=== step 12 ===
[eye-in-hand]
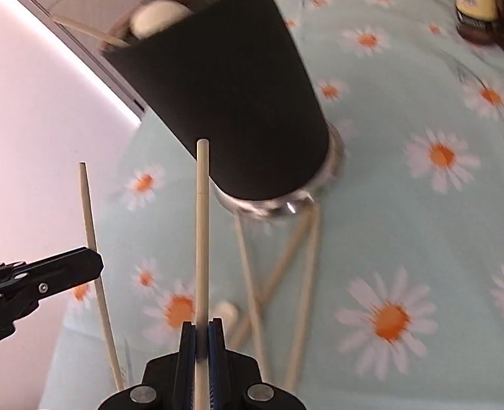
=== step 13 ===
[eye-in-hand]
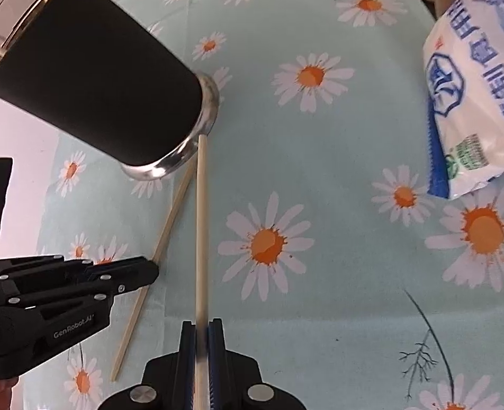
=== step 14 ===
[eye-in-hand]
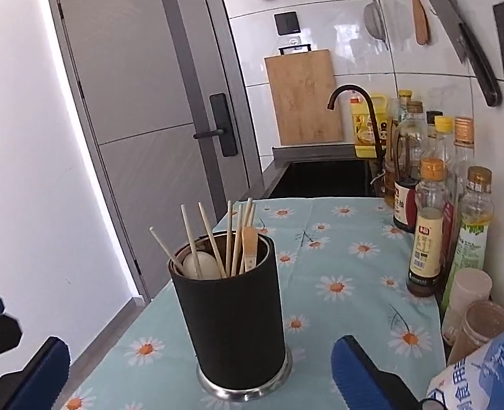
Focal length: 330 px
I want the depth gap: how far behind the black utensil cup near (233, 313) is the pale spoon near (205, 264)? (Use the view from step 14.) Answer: 56 millimeters
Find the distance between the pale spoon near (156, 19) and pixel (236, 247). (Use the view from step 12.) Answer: 179 millimeters
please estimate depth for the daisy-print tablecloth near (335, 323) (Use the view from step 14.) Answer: 416 millimeters
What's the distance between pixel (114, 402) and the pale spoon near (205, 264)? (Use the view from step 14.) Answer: 214 millimeters
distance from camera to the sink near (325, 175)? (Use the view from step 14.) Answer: 1225 millimeters
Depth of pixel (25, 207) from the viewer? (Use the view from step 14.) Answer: 1276 millimeters
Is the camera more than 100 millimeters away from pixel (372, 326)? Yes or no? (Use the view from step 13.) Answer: Yes
